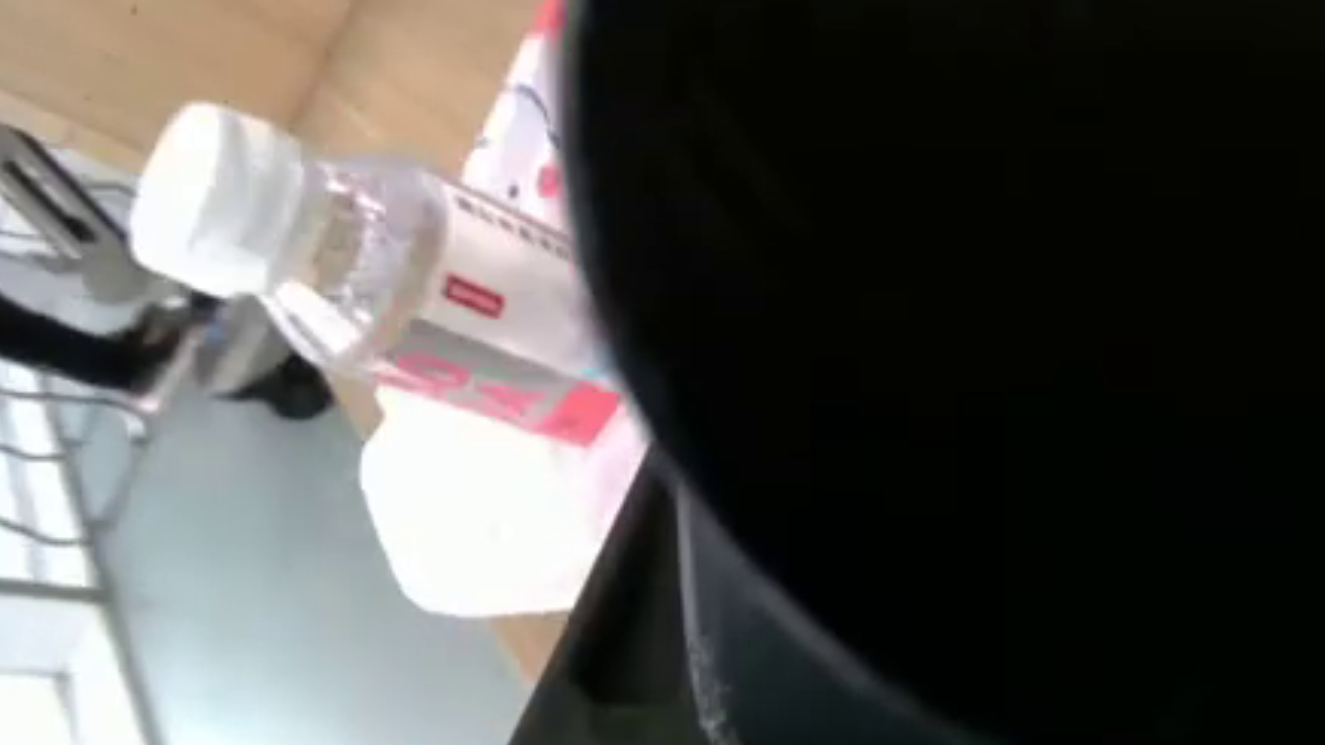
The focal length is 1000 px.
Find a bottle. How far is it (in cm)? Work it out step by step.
Position in the image: (417, 284)
Edge pixels: (355, 371), (418, 167)
Apparent size = sqrt((418 - 355)^2 + (371 - 167)^2) = 214 px
Real size: about 5.2 cm
Distance = focal length * real size / apparent size = 1000 * 5.2 / 214 = 24.3 cm
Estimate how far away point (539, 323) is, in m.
0.253
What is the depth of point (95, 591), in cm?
254.6
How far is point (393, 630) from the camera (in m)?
1.791
